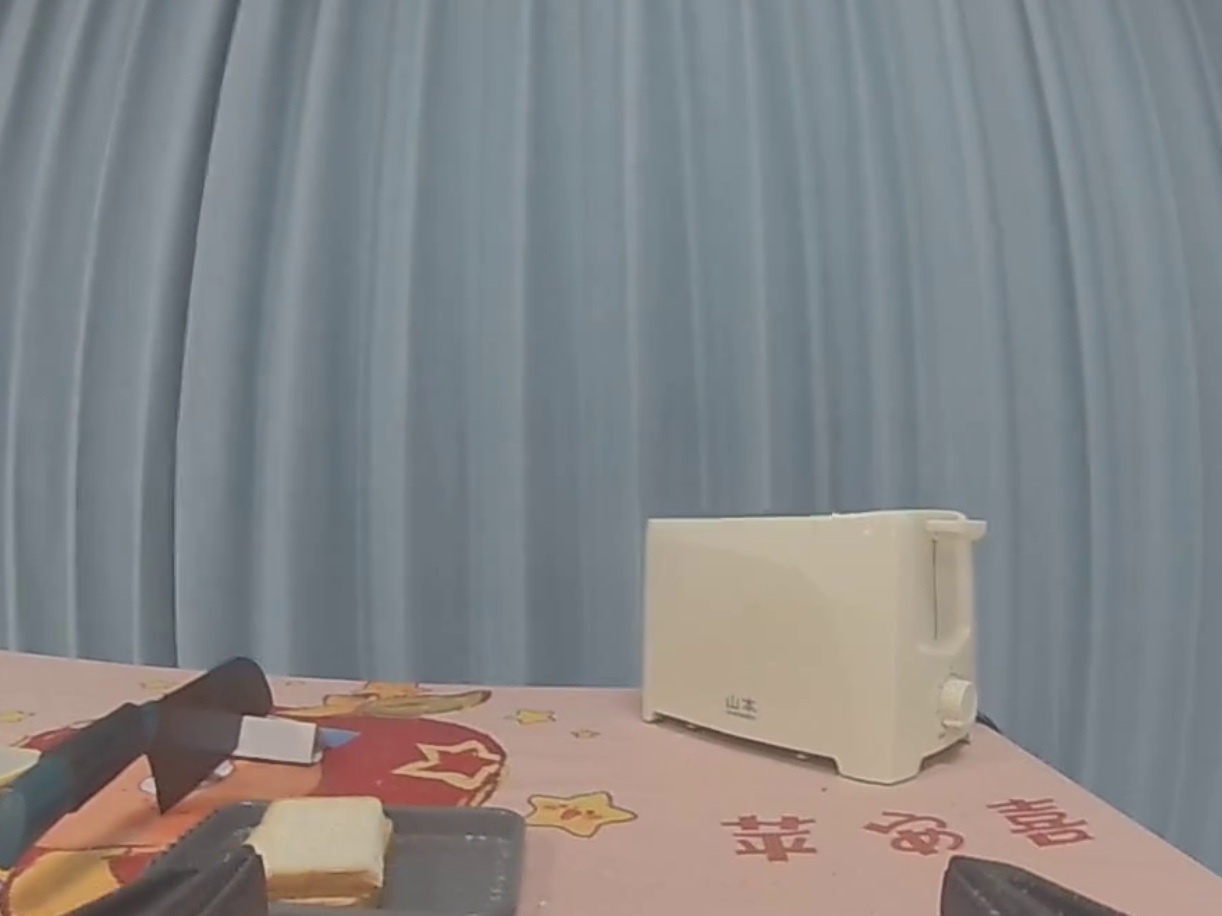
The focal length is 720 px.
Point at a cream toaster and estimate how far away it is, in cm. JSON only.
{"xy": [791, 632], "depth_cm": 43.6}
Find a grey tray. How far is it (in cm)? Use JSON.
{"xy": [457, 862], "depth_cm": 29.9}
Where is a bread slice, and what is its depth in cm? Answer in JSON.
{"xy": [326, 847], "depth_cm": 26.2}
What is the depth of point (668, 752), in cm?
46.7
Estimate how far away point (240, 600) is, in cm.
119.1
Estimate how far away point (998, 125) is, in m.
1.090
